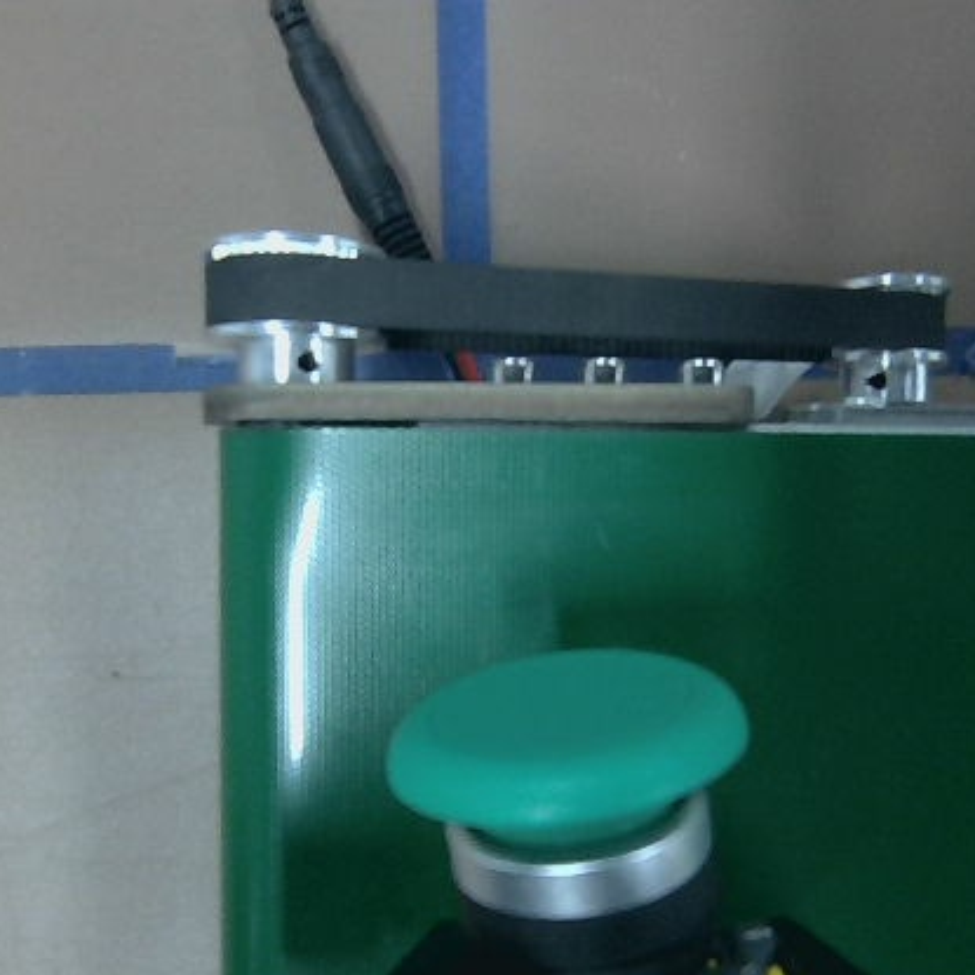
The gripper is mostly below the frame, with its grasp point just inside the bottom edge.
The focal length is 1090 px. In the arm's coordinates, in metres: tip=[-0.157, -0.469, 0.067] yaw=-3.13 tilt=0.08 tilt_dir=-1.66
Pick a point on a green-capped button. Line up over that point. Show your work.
Green-capped button: pixel (569, 745)
Spot straight below the gripper: (579, 820)
Gap right in the image ≈ -0.006 m
Gap up in the image ≈ 0.039 m
Image right, in the arm's axes = (cos(yaw), sin(yaw)) = (cos(-3.13), sin(-3.13)) = (-1.000, -0.012)
Image up, in the arm's axes = (-sin(yaw), cos(yaw)) = (0.012, -1.000)
Move = gap right × image right + gap up × image up = -0.006 × (-1.000, -0.012) + 0.039 × (0.012, -1.000) = (0.006, -0.039) m
Target = tip + move = (-0.157, -0.469) + (0.006, -0.039) = (-0.151, -0.508) m
Distance to move = √(0.006² + (-0.039)²) = 0.039 m
Lined up before moving (within 0.02 m)? 0.039 ≥ 0.02, so no
